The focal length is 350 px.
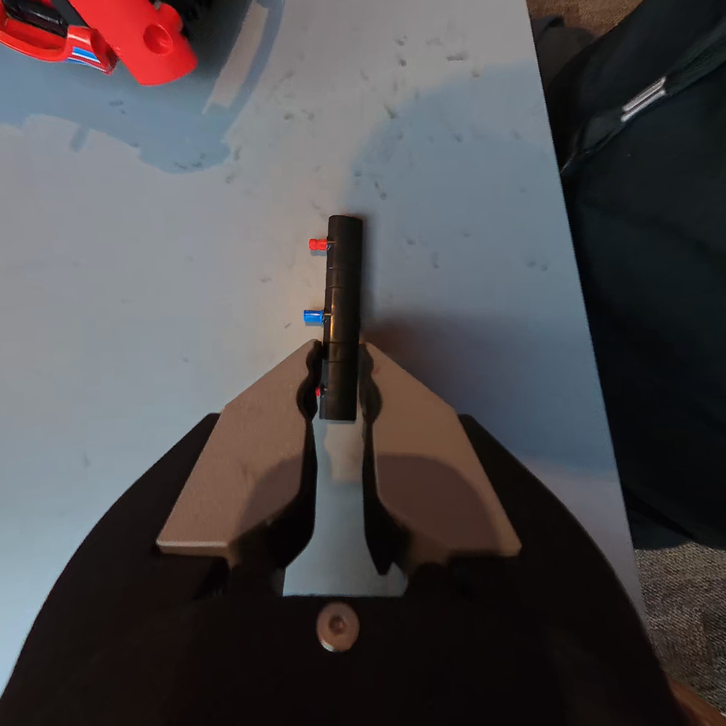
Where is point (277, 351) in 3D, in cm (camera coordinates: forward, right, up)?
(15.4, -3.9, 0.4)

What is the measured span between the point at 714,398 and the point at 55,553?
0.271 meters

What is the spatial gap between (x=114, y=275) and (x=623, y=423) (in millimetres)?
248

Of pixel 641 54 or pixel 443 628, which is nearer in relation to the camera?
pixel 443 628

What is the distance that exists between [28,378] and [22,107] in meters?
0.128

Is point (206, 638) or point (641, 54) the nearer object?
point (206, 638)

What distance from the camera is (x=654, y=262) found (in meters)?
0.154

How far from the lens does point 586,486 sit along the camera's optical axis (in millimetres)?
153

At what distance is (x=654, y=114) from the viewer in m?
0.152

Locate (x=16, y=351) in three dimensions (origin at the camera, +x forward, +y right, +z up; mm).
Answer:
(145, -152, 4)

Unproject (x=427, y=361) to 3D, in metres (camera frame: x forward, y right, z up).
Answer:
(0.157, 0.027, -0.001)

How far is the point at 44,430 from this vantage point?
0.141m

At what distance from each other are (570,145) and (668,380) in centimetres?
11.7

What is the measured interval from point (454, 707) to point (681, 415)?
0.558ft

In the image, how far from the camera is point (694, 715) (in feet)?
2.157

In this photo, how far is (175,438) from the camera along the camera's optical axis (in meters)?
0.145

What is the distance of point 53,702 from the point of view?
4.1 cm

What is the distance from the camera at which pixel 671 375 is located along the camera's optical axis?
0.157 m

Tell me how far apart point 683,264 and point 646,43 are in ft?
0.317

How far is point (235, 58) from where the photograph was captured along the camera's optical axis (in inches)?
6.83
